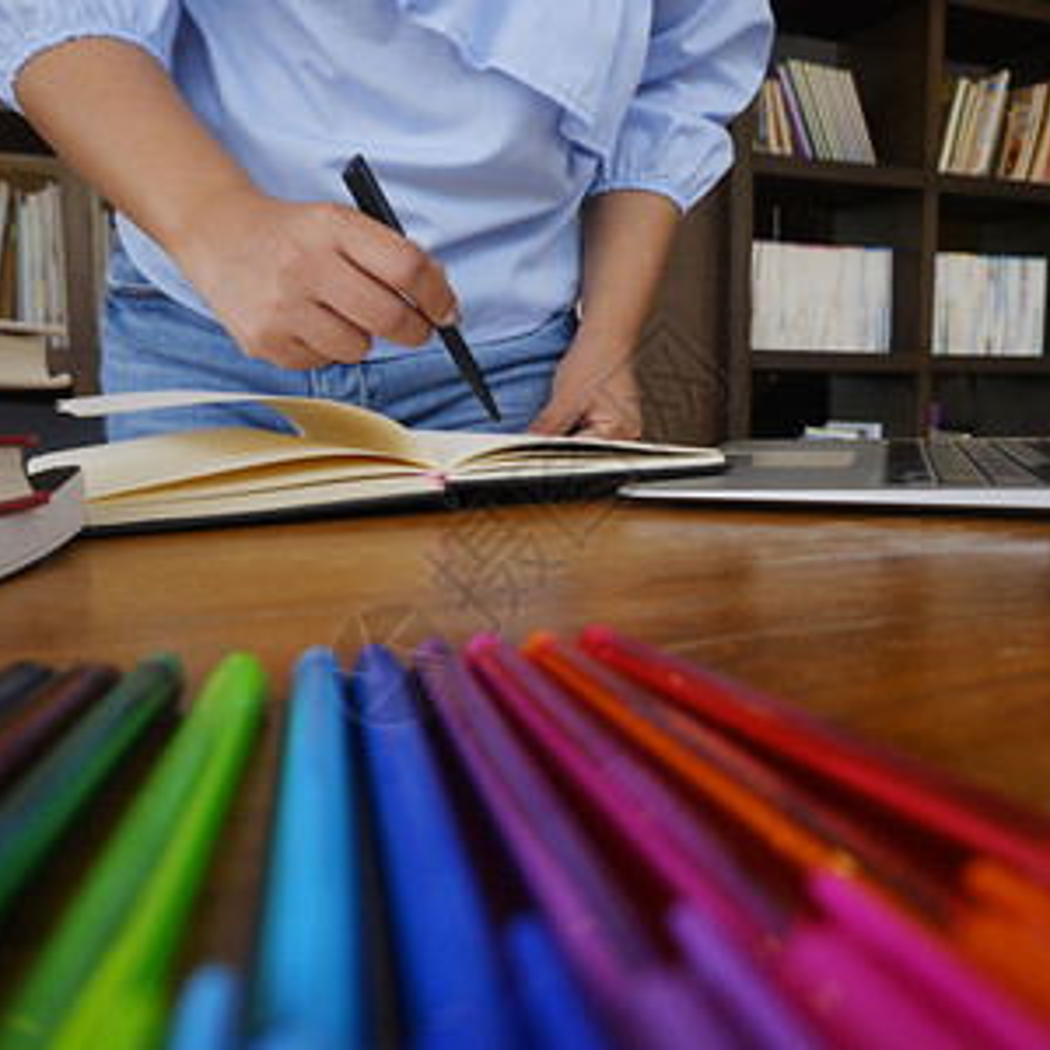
true distance the open notebook near (x=337, y=463) to the laptop near (x=911, y=474): 25.7 cm
the open notebook near (x=337, y=463) depth value: 50.5 cm
d_depth(pixel (x=414, y=78), the black pencil near (x=446, y=334)): 14.0 cm
pixel (x=253, y=309) z distance from camera: 53.9 cm
closer to camera (pixel (x=222, y=8) vs the laptop near (x=911, y=474)): the laptop near (x=911, y=474)
pixel (x=54, y=68) depth estimate: 57.9 cm
distance the black pencil near (x=446, y=334) to pixel (x=222, y=8): 27.9 cm
Euclidean pixel (x=414, y=78)–pixel (x=54, y=68): 21.2 cm
